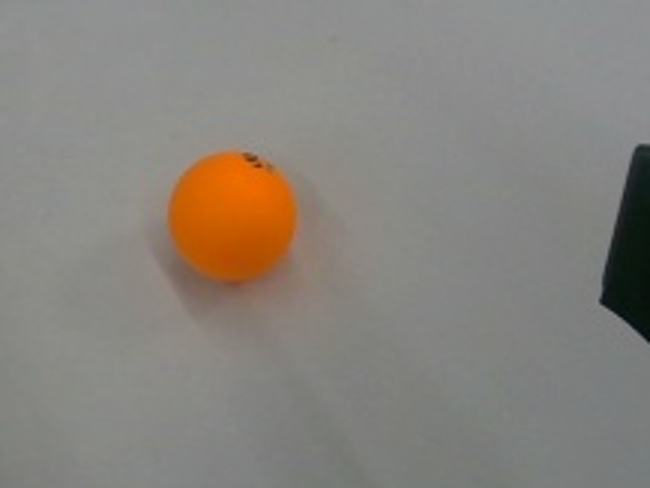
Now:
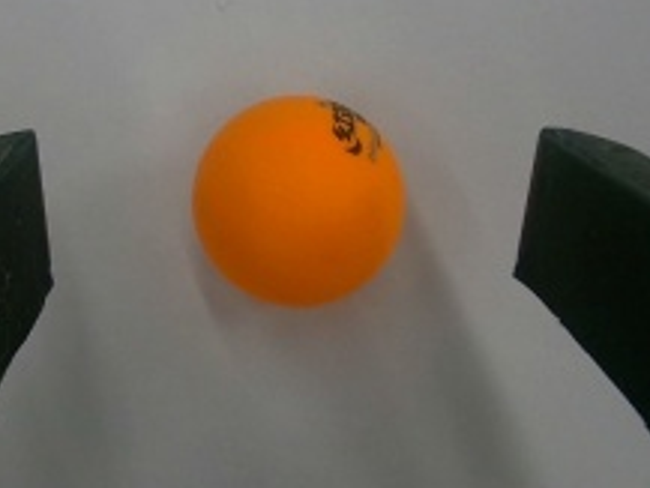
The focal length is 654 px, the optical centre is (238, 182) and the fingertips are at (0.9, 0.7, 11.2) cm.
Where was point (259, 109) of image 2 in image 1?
[206, 160]
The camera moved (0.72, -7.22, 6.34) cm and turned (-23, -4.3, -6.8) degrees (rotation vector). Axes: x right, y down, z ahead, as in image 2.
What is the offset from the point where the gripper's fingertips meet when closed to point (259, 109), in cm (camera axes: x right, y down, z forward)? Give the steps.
Same point in image 1: (206, 160)
Lens distortion: small
Corrected for the turn = (206, 160) rotated by (23, 4.3, 6.8) degrees = (275, -122)
Disparity in y = -122 - 109 = -231 px
Pixels from centre = -122 - 182 = -304 px
Depth = (focal length · move down - pixels from centre · move ahead) / disparity = (654 · (-7.22) - (-304) · 6.34) / (-231) = (-4721.88 - (-1927.36)) / (-231) = -2794.52 / (-231) = 12.1 cm
Right of the camera = (x - centre x) · depth / focal length = (259 - 238) · 12.1 / 654 = 0.4 cm
Down from the camera = (y - centre y) · depth / focal length = (109 - 182) · 12.1 / 654 = -1.4 cm
From the fingertips = (right, down, depth) - fingertips = (0.4, -1.4, 12.1) - (0.9, 0.7, 11.2) = (-0.5, -2.1, 0.9) cm
If I closed now, would that point be between the fingertips? maybe
